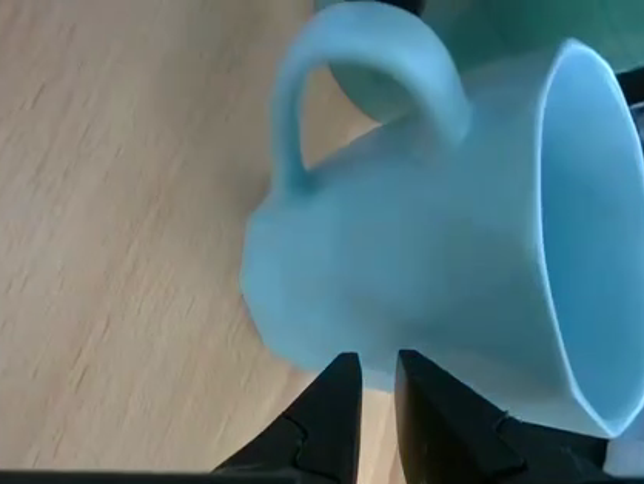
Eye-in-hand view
I'm teleoperating. How do I nudge the gripper in its own frame to get to the light-blue mug seen at x=456, y=245? 0.7 inches right, 1.0 inches up, 0.2 inches forward.
Tell me the distance between the camera and the handle. Around 3.9 inches.
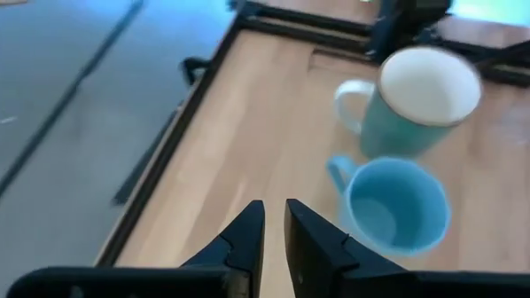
I'm teleoperating. How do I nudge the gripper in its own frame to get to the light-blue mug seen at x=375, y=218? 5.5 inches right, 4.9 inches down, 7.9 inches forward.
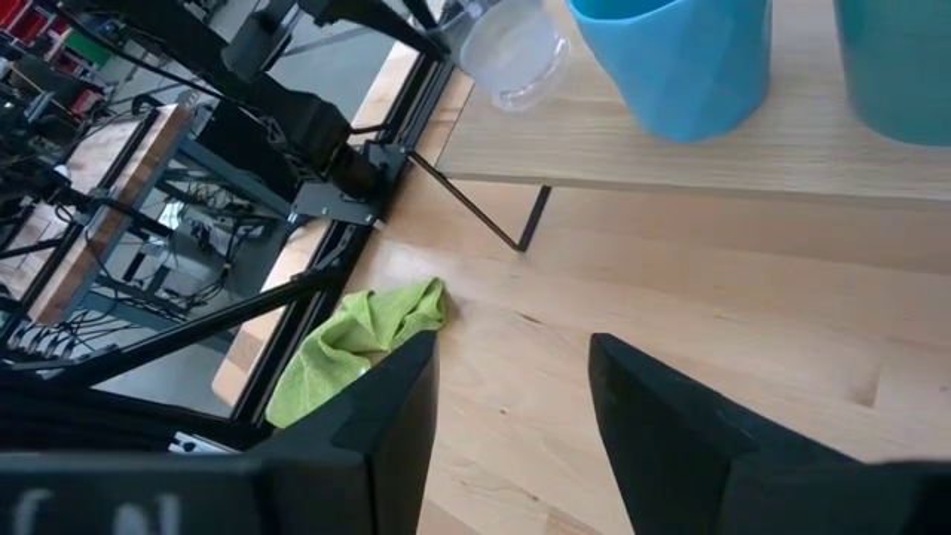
I'm teleoperating. How do I nudge the gripper in its own frame to get to the blue mug seen at x=681, y=49? 3.2 inches right, 2.8 inches up, 5.5 inches forward.
